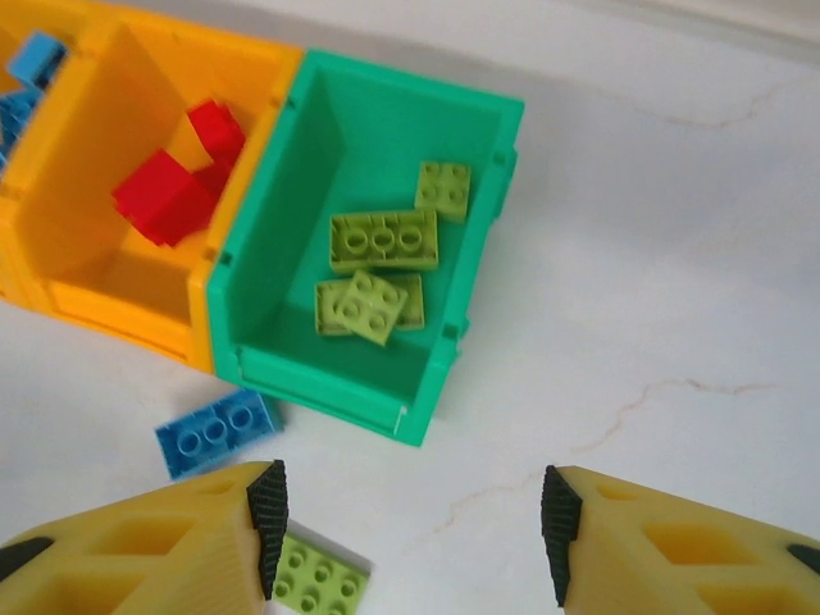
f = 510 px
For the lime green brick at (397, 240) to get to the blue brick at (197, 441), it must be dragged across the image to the left.
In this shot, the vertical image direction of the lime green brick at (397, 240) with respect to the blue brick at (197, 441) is up.
